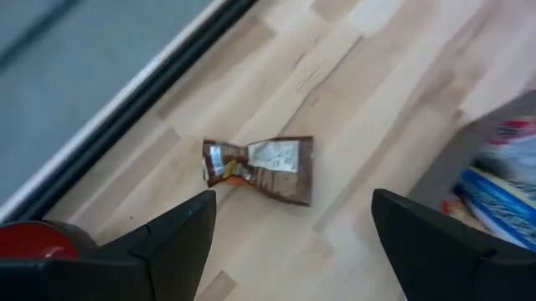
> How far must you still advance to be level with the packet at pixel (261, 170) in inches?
6.4 inches
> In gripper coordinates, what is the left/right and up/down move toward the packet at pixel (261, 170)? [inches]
left 0.8 inches, down 2.3 inches
